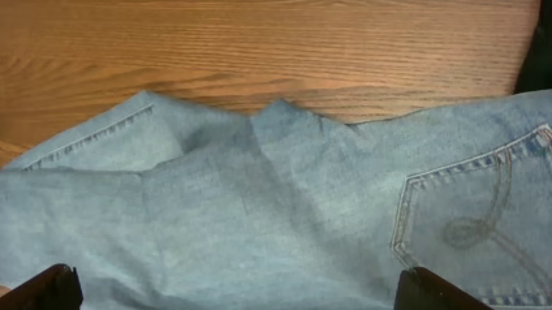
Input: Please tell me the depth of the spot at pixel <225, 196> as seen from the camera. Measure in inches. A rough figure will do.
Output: ~16 in
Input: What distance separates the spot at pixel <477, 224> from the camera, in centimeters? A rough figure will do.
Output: ~36 cm
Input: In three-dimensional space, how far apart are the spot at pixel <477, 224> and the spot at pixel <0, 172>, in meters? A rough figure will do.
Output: ~0.59 m
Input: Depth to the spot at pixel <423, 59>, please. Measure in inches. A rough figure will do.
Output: ~16 in
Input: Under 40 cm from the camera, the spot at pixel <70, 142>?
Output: no
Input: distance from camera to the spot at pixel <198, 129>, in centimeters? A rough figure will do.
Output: ~46 cm
